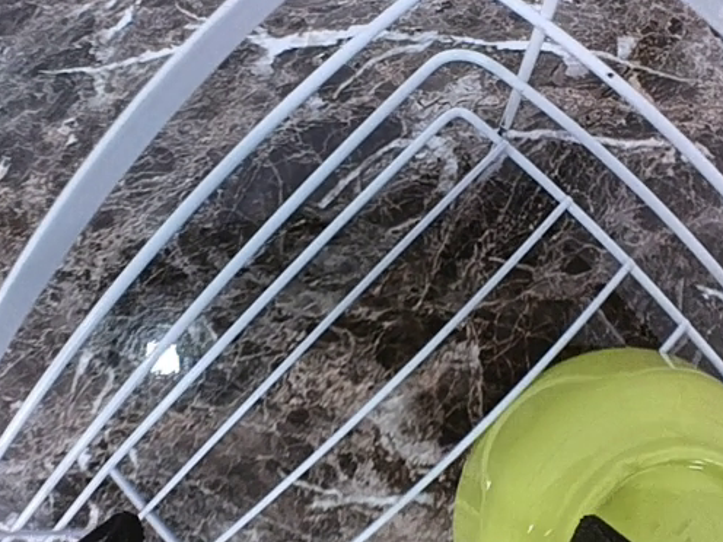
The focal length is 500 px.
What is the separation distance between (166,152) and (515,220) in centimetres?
15.1

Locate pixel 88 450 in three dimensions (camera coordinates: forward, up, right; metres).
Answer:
(0.197, -0.082, -0.127)

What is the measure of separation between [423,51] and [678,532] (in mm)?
194

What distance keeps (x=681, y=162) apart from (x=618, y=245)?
0.048 meters

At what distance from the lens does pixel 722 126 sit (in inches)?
6.79

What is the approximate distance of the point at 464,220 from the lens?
0.185 meters

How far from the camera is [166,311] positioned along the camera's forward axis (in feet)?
0.650

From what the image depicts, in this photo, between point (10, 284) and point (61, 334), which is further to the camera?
point (61, 334)

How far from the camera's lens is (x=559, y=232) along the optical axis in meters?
0.179

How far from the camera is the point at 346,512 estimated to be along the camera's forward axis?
0.177 metres

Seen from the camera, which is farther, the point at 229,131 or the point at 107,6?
the point at 107,6

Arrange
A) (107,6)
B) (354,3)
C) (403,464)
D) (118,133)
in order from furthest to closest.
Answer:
(107,6), (354,3), (403,464), (118,133)

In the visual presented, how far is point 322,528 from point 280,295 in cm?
9.4

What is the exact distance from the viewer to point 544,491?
0.106 meters

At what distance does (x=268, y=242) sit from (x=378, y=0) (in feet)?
0.390

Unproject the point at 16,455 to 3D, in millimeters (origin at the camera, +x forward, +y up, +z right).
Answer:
(203, -93, -179)

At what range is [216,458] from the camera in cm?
18.7

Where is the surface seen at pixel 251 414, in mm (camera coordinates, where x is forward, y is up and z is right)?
(187, -56, -43)

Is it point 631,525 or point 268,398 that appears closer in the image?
point 631,525

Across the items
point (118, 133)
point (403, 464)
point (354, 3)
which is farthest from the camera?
point (354, 3)

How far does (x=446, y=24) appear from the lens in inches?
7.72

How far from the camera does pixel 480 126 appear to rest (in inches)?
6.58

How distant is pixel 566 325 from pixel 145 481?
18.6 cm
